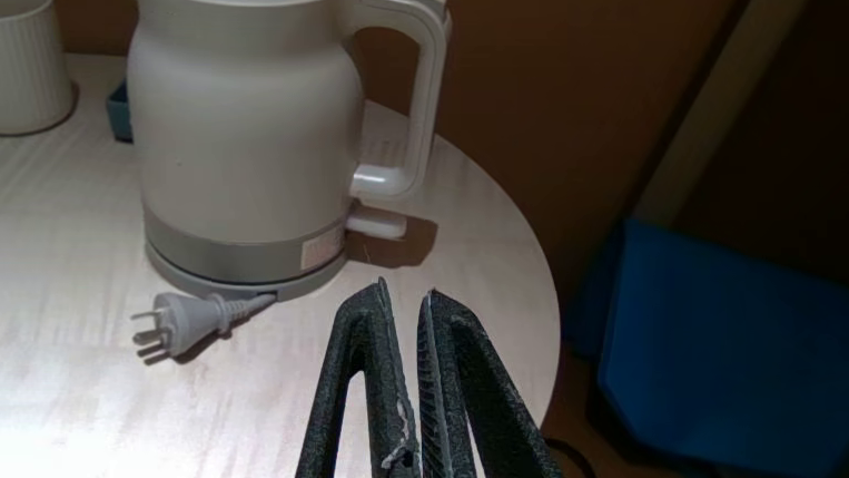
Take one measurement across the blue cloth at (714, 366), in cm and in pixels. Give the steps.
True size: about 22.4 cm
Edges: (686, 457), (749, 259)
Size in the image = sqrt((749 - 686)^2 + (457 - 259)^2) = 208 px
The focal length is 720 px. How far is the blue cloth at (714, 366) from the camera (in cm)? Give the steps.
Distance = focal length * true size / size in the image = 720 * 22.4 / 208 = 77.5 cm
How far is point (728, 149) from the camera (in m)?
0.752
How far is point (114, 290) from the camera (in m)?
0.459
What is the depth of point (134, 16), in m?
0.678
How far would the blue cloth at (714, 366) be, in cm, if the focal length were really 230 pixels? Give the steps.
Distance = focal length * true size / size in the image = 230 * 22.4 / 208 = 24.8 cm
